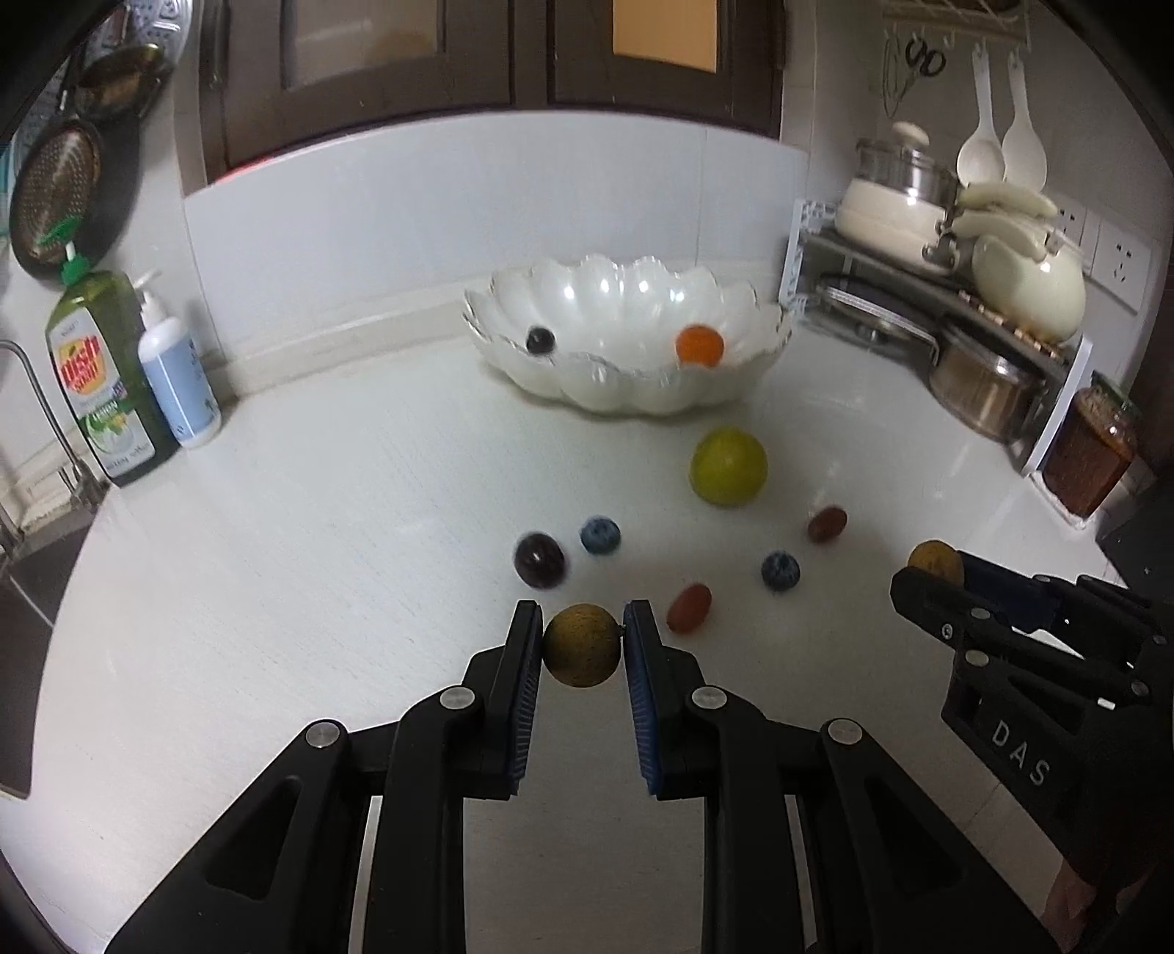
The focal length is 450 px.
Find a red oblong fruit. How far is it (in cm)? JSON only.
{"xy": [690, 607], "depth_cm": 21.0}
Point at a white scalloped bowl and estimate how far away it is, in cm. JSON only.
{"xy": [617, 319], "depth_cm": 46.7}
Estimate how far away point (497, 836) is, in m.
0.14
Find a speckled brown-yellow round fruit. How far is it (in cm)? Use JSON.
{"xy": [580, 641], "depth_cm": 11.2}
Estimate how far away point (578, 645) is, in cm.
11.1
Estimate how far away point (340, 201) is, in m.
0.33
